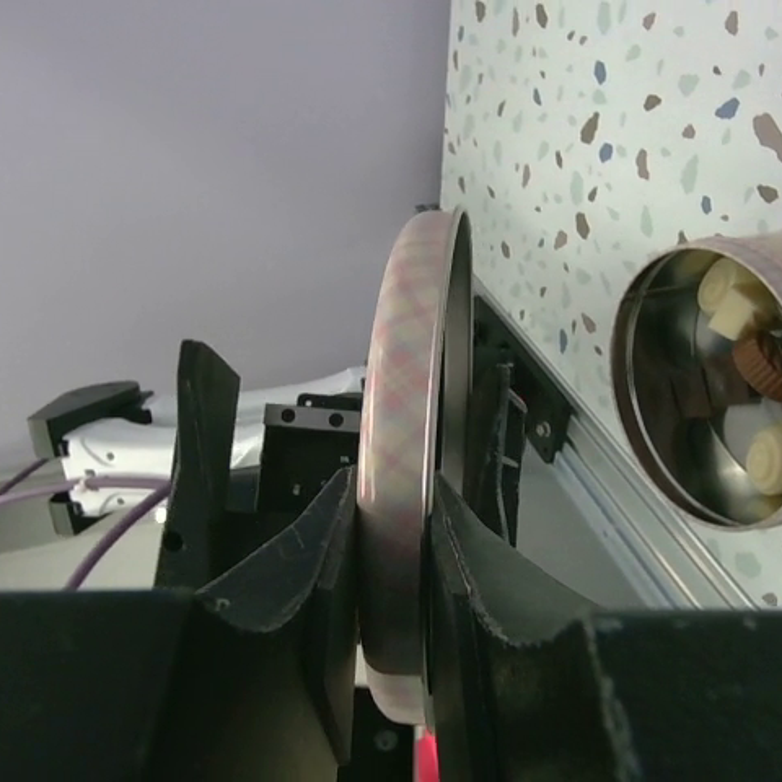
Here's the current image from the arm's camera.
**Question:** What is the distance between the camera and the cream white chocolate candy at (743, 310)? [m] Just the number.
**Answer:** 0.303

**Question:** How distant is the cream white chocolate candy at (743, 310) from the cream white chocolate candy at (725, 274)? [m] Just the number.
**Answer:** 0.024

